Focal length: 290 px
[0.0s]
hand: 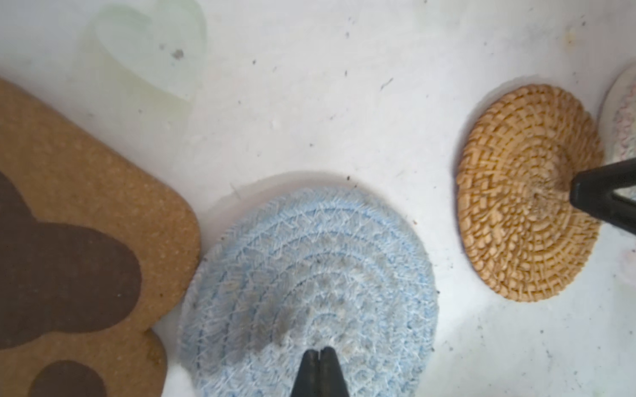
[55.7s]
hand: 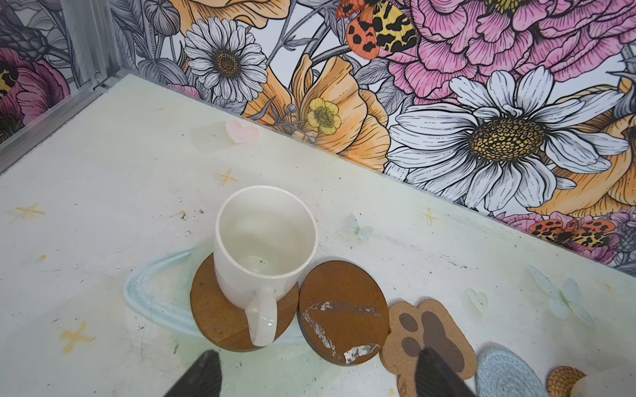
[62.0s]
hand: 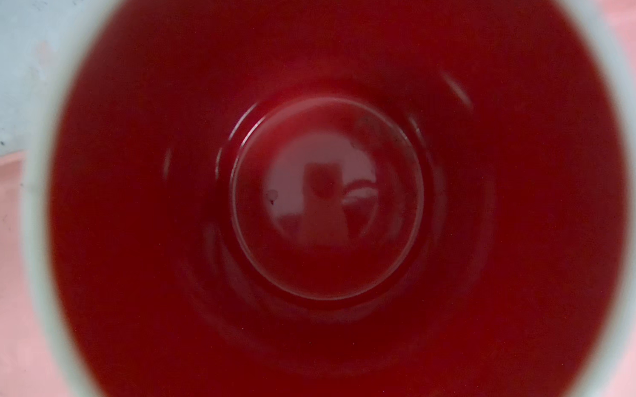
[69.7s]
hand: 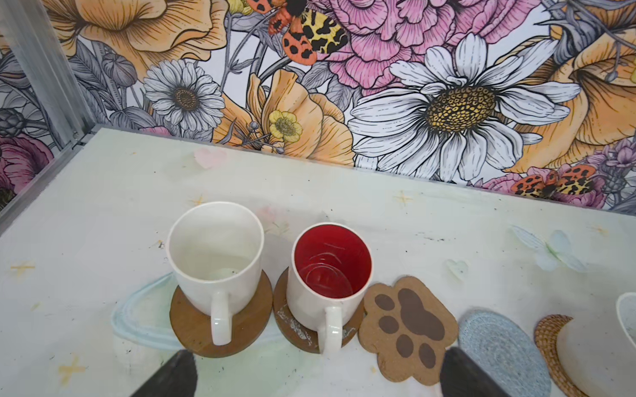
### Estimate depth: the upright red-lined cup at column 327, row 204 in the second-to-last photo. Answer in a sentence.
The camera is 4.6 in from the upright red-lined cup at column 327, row 204 in the second-to-last photo.

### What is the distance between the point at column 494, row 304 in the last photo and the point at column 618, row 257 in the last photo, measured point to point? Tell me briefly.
Roughly 11.4 in in a straight line.

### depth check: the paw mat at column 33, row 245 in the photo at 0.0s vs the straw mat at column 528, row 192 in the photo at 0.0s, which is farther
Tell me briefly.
The straw mat is the farther one.

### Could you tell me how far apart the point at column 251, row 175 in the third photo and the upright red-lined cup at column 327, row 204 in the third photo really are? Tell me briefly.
1.3 in or so.

